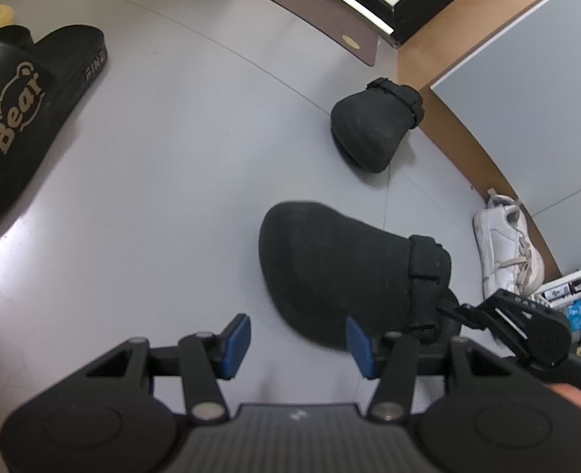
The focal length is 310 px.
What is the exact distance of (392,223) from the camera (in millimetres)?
426

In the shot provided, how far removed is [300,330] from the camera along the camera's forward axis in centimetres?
27.8

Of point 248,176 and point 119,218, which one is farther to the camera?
point 248,176

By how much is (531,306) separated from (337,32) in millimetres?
736

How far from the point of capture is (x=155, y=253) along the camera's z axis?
239 mm

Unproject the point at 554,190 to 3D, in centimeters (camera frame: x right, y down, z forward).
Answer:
(70.4, -13.7, 59.0)

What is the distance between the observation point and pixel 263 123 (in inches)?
14.41

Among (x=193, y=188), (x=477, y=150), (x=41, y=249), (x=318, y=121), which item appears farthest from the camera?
(x=477, y=150)

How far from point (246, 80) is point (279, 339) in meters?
0.33

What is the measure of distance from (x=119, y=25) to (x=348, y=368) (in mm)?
528

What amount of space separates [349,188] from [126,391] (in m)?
0.38

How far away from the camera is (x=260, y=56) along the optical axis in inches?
16.79

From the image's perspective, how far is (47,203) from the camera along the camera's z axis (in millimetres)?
198

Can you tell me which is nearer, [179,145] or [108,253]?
[108,253]

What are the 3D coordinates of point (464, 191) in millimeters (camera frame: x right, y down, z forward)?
(411, -111, 642)

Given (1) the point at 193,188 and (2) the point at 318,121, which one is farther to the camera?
(2) the point at 318,121

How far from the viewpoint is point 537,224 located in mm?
699

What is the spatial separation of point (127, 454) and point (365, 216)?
38.5 cm

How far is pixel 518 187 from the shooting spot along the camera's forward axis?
63.8 cm

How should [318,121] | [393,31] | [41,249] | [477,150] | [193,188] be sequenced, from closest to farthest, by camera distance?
[41,249], [193,188], [318,121], [477,150], [393,31]

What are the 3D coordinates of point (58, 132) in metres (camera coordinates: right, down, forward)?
(-0.222, -0.102, 0.219)

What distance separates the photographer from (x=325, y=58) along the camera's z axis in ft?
1.75

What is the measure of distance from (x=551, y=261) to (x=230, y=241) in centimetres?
108.0
